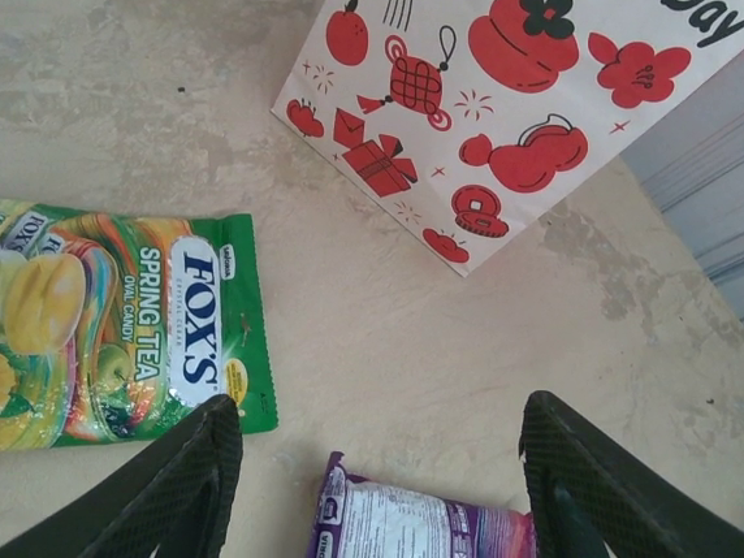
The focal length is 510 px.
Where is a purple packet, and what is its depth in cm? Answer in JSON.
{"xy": [367, 518], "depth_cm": 26.3}
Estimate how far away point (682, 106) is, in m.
0.643
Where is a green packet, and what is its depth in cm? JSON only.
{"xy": [109, 323], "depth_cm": 24.9}
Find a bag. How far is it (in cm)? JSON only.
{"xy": [476, 70], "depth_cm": 28.1}
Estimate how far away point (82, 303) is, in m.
0.245
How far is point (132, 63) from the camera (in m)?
0.370
